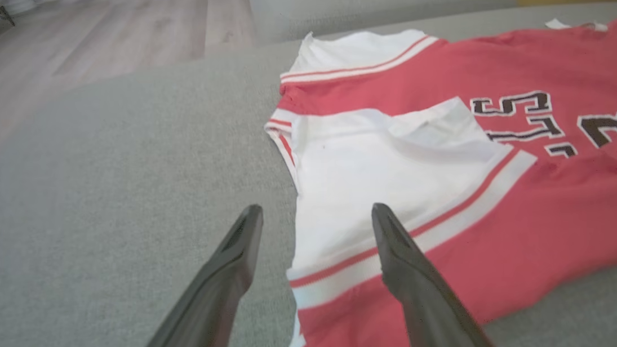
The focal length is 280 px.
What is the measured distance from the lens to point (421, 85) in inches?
8.84

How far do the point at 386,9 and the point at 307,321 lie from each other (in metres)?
0.597

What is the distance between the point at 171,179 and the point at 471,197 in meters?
0.190

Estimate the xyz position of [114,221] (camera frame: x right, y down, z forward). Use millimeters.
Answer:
(-124, 31, 174)

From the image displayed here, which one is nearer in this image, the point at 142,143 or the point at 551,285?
the point at 551,285

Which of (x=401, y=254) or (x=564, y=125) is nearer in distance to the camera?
(x=401, y=254)

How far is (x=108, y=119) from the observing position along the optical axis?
0.266 meters

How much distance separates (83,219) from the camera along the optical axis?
0.587 feet

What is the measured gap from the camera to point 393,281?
0.081 metres

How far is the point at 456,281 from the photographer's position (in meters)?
0.120

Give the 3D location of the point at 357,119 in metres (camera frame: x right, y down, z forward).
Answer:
(0.034, -0.038, 0.195)

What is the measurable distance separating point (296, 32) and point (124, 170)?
1.471 feet

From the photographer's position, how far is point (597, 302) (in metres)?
0.118

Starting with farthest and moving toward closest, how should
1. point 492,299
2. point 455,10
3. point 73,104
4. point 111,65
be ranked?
point 111,65, point 455,10, point 73,104, point 492,299

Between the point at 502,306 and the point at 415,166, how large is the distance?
8.5 centimetres

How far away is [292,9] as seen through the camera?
1.844ft

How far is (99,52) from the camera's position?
1.417 meters

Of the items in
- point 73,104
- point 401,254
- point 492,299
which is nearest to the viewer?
point 401,254

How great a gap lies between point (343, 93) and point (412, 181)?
105 millimetres

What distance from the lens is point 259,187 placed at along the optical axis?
0.588 ft

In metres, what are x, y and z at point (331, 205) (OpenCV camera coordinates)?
(0.013, 0.018, 0.155)

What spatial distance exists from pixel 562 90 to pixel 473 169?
0.135m

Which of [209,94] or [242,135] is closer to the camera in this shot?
[242,135]
